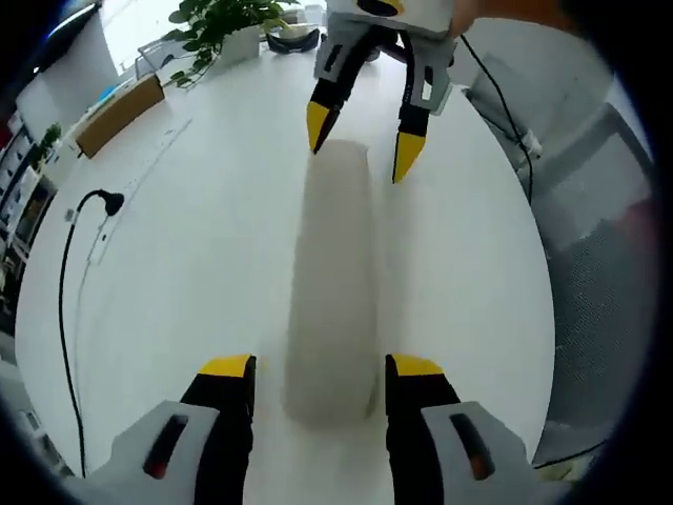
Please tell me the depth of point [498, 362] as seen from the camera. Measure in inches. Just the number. 5
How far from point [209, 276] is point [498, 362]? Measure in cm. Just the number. 27
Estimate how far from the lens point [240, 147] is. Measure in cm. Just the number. 24
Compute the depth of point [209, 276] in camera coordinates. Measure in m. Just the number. 0.17
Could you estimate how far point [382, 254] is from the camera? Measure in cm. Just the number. 18
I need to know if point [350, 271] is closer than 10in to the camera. yes
